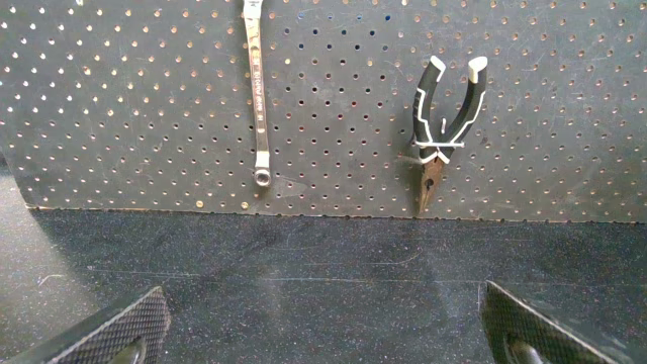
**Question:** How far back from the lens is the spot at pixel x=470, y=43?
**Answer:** 29.7 centimetres

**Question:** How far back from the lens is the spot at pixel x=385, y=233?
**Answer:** 35.6 centimetres

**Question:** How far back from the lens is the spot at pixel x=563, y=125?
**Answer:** 32.9 centimetres

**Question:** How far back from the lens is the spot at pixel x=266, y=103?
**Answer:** 32.6 centimetres

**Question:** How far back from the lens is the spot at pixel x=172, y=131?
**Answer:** 34.1 centimetres

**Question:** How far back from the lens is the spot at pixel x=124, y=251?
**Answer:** 32.6 centimetres

